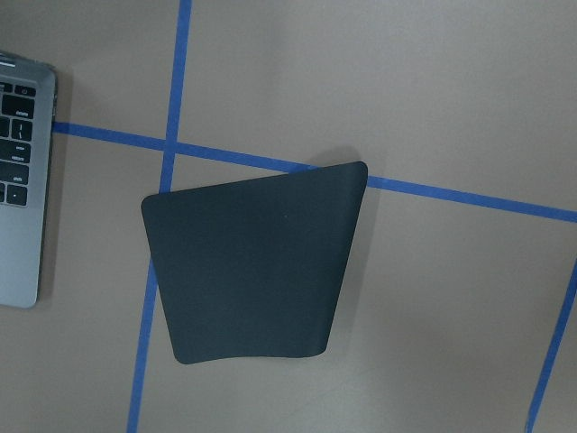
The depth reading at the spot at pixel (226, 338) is 39.4 centimetres.
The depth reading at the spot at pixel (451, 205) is 38.0 centimetres.
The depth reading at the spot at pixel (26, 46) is 34.8 centimetres.
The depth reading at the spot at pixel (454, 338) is 40.3 centimetres.
